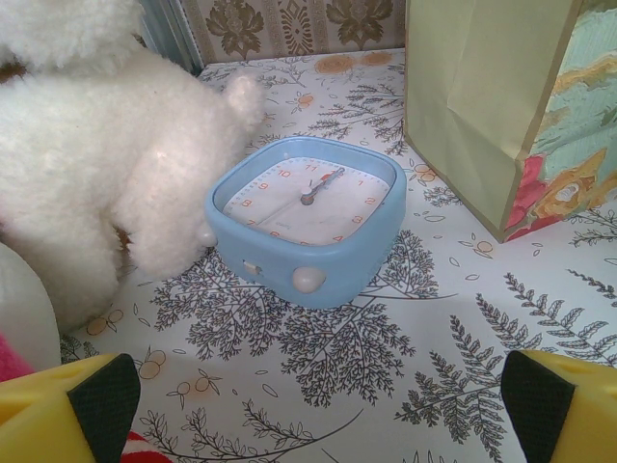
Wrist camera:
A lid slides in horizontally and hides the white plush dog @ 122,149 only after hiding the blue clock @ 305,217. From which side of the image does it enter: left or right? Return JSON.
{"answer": "right"}
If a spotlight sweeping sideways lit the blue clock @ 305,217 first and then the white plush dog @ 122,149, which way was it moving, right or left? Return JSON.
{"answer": "left"}
